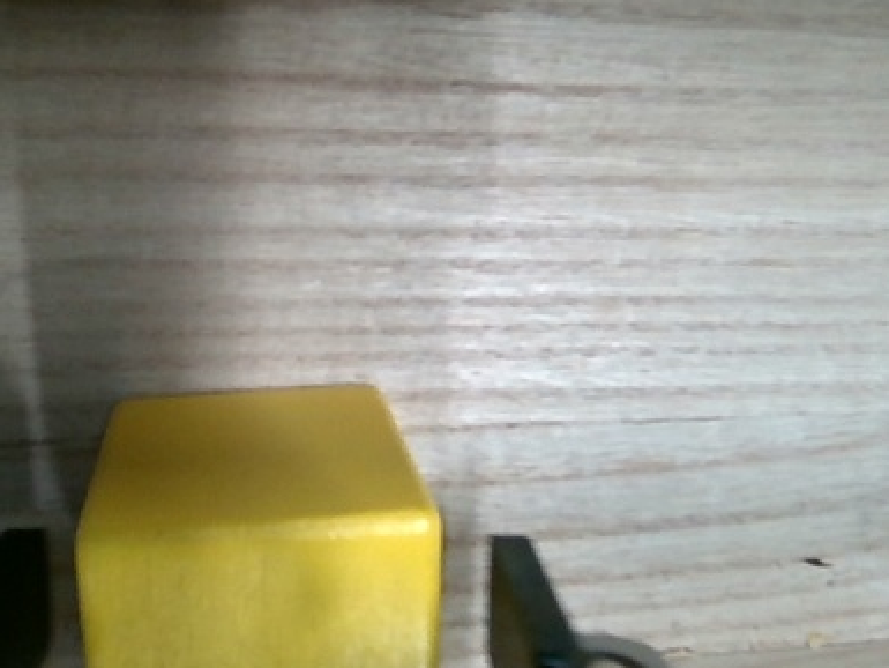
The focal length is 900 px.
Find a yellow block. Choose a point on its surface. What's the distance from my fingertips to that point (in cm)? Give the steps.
Where the fingertips would meet: pixel (274, 569), depth ≈ 16.4 cm
Yellow block: pixel (259, 539), depth ≈ 11.4 cm
Forward = object depth − fingertip depth = 11.4 − 16.4 = -5.0 cm
Right of the fingertips ≈ 0.1 cm
Down from the fingertips ≈ -2.2 cm
Distance = √(forward² + right² + down²) = √((-5.0)² + 0.1² + (-2.2)²) = 5.5 cm
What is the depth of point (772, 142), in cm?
16.6
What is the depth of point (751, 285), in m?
0.171
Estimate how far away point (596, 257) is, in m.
0.165
